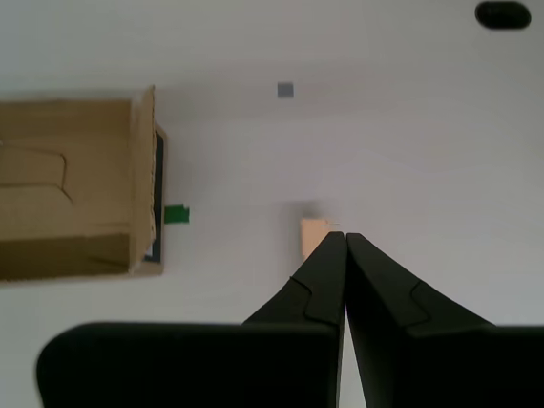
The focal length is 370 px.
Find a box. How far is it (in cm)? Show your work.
Location: (77, 159)
Opposite edges: (82, 100), (82, 275)
Apparent span = 275 - 100 = 175 px
Real span ≈ 22.0 cm
Distance from the camera = focal length × real span / apparent span = 370 × 22.0 / 175 = 46.5 cm
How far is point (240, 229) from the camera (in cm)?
51.1
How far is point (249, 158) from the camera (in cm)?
53.5
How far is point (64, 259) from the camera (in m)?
0.474
